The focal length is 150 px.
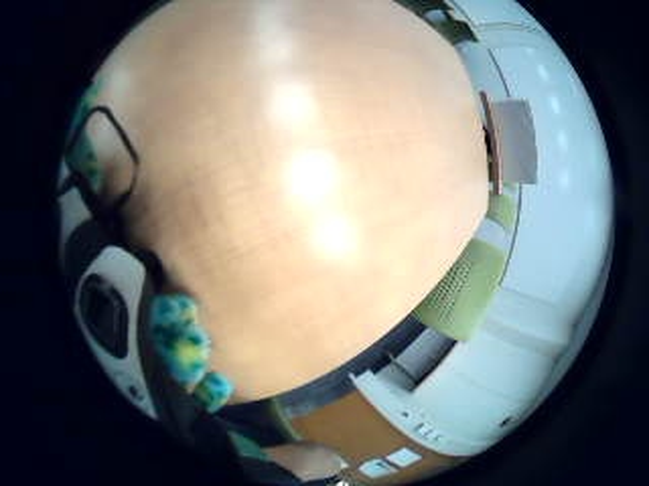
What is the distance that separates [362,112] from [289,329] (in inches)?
5.11

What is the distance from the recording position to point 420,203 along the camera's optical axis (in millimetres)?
109

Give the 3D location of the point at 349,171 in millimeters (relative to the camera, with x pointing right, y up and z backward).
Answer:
(10, 32, -73)

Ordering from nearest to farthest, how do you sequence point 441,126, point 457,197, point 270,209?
point 270,209, point 441,126, point 457,197

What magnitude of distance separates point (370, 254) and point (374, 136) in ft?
0.230

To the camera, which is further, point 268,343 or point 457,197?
point 457,197

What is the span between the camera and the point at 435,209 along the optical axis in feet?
0.402

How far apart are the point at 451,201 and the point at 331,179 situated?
0.151 m

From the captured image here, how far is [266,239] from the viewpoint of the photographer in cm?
6.3

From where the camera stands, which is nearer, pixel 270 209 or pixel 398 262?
pixel 270 209

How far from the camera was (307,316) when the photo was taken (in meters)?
0.083

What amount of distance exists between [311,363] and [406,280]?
107 millimetres

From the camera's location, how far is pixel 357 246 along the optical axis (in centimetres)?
8.7

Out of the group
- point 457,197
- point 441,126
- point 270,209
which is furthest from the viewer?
point 457,197

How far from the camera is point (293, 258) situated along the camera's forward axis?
7.1 cm

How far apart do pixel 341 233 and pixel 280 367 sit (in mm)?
107

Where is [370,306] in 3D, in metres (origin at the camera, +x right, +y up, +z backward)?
(0.031, -0.056, -0.108)

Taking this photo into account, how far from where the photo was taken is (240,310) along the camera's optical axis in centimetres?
6.4

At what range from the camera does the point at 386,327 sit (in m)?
0.130

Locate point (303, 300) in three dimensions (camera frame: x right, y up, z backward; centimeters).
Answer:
(-1.4, -3.7, -7.9)

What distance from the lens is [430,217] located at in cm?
12.1

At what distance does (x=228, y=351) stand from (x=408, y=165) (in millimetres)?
167

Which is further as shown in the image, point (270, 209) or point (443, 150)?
point (443, 150)
